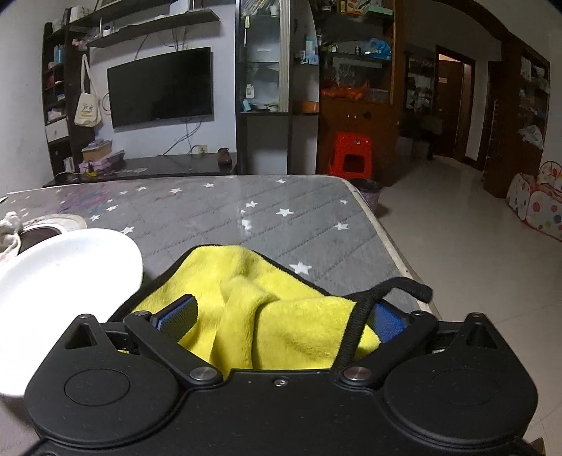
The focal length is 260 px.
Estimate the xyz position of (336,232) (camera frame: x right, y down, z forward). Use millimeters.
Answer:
(74, 0, 345)

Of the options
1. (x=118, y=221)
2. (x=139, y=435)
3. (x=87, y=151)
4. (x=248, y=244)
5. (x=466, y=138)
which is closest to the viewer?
(x=139, y=435)

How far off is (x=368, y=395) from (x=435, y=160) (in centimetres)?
444.6

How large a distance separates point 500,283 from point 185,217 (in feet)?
5.702

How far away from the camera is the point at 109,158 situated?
2.006 m

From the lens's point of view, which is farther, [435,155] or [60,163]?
[435,155]

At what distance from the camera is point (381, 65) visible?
1976mm

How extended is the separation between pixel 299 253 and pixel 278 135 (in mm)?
1944

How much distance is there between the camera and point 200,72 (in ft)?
6.067

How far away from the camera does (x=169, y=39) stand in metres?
1.686

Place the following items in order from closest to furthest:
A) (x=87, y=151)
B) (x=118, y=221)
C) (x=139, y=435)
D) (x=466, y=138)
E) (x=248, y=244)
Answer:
(x=139, y=435), (x=248, y=244), (x=118, y=221), (x=87, y=151), (x=466, y=138)

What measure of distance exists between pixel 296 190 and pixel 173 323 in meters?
0.402

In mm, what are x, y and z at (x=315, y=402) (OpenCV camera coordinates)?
(8, 36, 47)

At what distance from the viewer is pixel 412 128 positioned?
11.283 ft

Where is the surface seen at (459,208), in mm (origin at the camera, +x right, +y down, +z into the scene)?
(1716, -228, 2091)

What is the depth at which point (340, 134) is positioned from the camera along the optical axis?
6.461ft

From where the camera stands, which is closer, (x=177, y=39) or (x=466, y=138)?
(x=177, y=39)

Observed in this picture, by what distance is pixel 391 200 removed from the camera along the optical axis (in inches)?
84.53

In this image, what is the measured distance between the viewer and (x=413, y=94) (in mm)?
3359

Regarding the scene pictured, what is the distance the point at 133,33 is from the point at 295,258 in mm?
2504

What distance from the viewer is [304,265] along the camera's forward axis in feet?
0.930

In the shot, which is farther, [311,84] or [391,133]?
[391,133]

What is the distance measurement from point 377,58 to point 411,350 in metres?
2.580
